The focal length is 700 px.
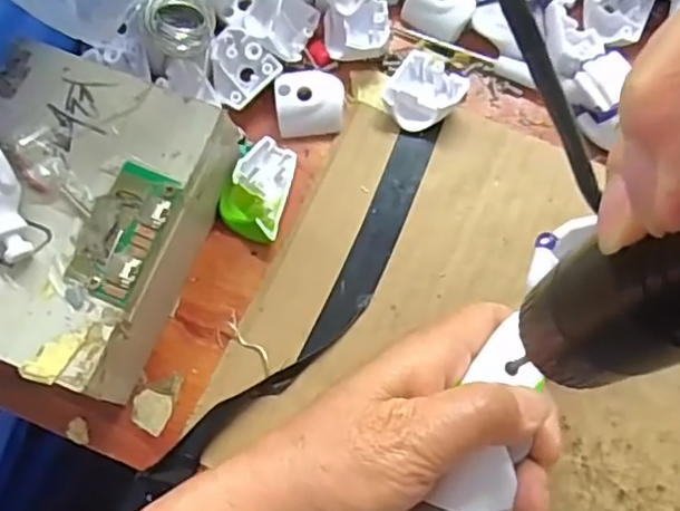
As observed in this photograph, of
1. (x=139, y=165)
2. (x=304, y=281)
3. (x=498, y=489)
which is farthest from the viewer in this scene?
(x=304, y=281)

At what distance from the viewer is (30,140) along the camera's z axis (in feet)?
0.900

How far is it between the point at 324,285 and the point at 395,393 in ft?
0.254

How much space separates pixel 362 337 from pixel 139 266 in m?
0.097

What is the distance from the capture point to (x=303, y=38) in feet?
1.073

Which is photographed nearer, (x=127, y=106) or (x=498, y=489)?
(x=498, y=489)

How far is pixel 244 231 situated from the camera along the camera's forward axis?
0.314m

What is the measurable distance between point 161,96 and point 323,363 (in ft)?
0.416

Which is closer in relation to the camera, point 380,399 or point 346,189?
point 380,399

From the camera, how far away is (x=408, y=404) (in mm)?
232

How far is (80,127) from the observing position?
277 millimetres

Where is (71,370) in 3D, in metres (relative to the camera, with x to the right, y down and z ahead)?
(-0.095, 0.041, 0.249)

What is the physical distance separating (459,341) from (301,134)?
5.00 inches

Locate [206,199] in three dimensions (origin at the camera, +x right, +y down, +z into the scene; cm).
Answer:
(-5.6, -2.4, 29.5)

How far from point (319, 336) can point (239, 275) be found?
0.152 ft

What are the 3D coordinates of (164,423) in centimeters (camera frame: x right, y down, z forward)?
(-7.4, 7.0, 29.4)

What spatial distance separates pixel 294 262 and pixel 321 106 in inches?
2.84

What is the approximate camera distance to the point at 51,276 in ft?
0.851

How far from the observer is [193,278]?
0.313 meters

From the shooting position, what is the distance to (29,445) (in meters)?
0.576

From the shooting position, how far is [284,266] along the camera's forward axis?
308 mm

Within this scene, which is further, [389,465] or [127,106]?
[127,106]

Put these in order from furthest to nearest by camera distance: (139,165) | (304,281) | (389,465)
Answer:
(304,281), (139,165), (389,465)
